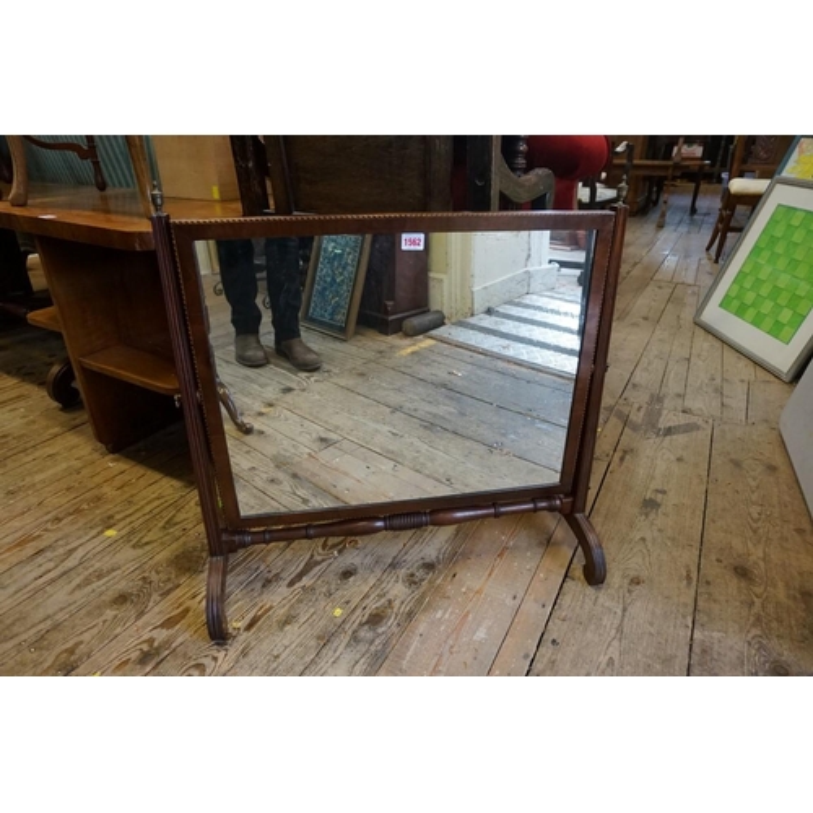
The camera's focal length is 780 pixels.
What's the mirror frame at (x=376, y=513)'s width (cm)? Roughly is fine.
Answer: 55 cm
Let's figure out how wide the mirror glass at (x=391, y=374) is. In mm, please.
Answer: 510 mm
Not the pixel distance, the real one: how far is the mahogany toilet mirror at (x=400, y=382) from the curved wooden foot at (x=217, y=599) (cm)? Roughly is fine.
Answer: 39 cm
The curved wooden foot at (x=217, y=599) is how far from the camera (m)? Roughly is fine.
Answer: 1.03 m
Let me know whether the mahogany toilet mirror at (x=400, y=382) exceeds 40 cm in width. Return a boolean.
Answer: True
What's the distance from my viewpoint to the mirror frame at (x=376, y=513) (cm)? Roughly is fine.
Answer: 109 cm
